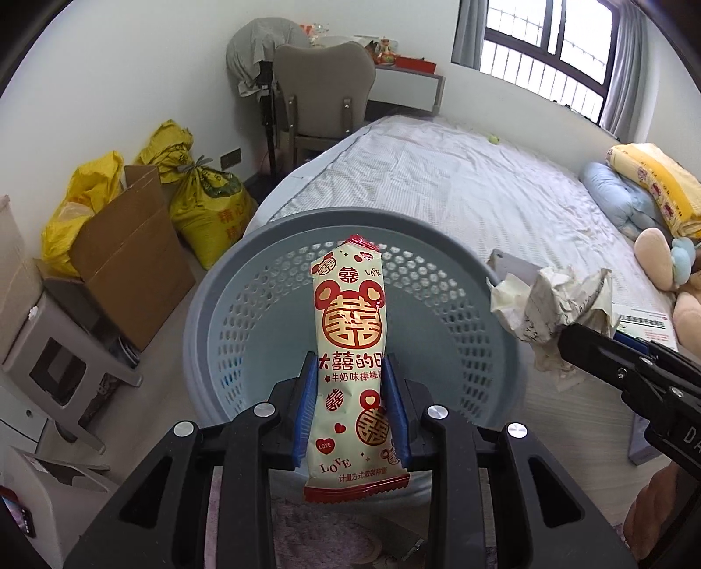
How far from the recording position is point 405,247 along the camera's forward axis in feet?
0.924

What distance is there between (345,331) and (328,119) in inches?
47.67

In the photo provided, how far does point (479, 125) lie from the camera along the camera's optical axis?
1.282 meters

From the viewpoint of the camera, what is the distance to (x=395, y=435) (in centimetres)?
7.9

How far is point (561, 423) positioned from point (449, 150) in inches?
37.02

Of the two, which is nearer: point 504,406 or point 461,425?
point 461,425

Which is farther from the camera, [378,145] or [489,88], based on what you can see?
[489,88]

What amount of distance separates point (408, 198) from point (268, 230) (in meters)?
0.389

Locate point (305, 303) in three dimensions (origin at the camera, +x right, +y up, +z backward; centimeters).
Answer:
(-5.5, -1.3, -32.2)

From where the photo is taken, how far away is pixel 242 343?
0.245 m

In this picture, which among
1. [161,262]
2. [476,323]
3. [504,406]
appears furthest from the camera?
[161,262]

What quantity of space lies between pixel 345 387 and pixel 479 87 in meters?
1.818

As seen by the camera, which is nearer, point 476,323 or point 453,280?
point 476,323

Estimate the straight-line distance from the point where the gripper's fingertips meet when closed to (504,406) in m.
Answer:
0.114

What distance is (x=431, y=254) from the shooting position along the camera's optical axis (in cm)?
26.9

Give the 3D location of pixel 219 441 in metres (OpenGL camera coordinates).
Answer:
(-0.040, -0.046, -0.066)

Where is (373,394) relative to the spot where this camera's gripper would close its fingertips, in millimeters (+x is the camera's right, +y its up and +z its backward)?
(10, -7, 25)

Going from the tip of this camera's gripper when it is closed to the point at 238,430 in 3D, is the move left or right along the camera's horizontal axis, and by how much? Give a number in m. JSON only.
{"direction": "left", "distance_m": 0.032}

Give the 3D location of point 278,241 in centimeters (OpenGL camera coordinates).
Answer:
(-7.1, 5.0, -25.3)

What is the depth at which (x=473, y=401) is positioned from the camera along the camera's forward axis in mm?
205

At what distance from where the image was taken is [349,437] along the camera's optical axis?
3.78 inches

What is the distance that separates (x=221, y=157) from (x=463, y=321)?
1.479 metres

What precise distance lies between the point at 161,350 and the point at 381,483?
40.44 inches

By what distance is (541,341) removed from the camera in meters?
0.108

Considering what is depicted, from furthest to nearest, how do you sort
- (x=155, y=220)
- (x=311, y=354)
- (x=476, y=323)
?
(x=155, y=220) → (x=476, y=323) → (x=311, y=354)

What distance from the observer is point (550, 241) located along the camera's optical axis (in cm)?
51.2

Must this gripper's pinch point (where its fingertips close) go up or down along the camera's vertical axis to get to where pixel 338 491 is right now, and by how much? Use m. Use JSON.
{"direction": "down", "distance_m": 0.043}
